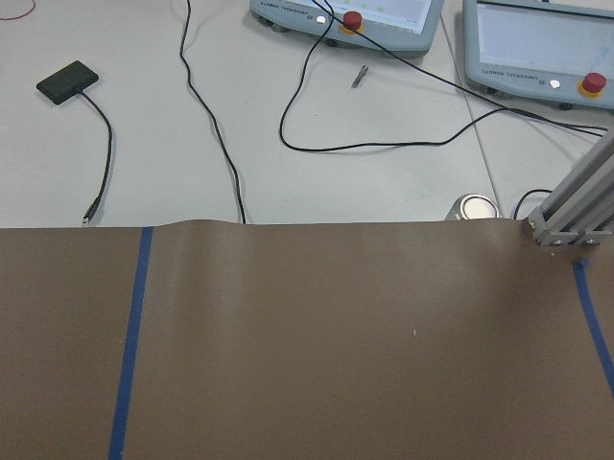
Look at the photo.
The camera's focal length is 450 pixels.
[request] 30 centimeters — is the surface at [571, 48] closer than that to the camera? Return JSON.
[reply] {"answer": false}
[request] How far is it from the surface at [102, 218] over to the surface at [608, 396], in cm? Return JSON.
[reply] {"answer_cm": 55.2}
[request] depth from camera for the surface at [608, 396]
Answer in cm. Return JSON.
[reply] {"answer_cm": 36.2}
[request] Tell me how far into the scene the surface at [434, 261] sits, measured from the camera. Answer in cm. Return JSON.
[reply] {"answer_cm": 41.6}
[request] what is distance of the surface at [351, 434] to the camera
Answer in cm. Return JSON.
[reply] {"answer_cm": 34.1}
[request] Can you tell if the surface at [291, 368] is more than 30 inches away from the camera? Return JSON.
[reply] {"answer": false}
